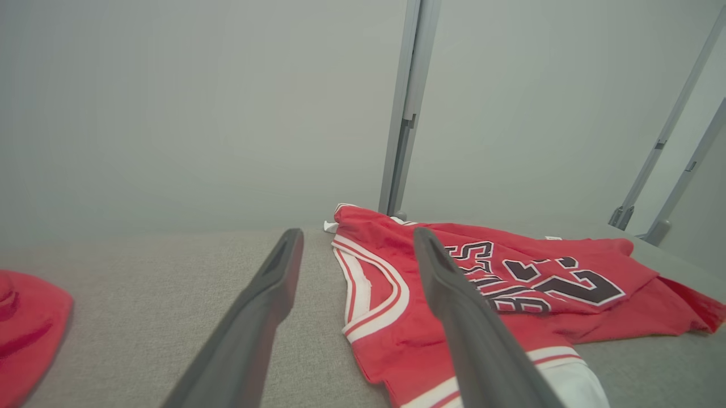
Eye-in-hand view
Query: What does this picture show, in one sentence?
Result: Two dark gripper fingers reach over a grey surface where a red garment with white trim and black-and-white lettering is spread out, with more red fabric at the left edge and pale grey panels behind.
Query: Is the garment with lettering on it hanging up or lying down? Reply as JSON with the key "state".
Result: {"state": "lying down"}
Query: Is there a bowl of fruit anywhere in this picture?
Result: No, there isn't.
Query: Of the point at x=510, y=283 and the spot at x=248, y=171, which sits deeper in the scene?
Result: The spot at x=248, y=171
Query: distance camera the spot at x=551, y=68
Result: 70.5 centimeters
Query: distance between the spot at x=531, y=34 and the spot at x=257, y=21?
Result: 62.1 centimeters
